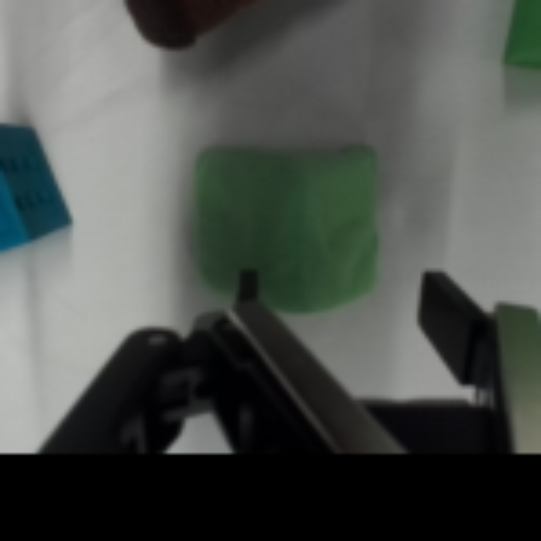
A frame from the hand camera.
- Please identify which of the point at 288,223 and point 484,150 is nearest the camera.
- the point at 288,223
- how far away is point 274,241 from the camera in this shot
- 21.7 cm
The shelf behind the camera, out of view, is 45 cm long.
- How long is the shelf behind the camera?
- The shelf behind the camera is 45 cm long.
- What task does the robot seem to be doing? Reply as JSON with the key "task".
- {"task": "reaching toward a piece of cloth, possibly to pick it up or fold it"}
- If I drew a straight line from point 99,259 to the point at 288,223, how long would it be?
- 11.5 cm
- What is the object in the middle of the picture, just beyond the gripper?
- A piece of green cloth
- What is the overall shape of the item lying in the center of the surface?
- Roughly square with rounded lower corners
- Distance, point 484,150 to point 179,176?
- 17.4 cm
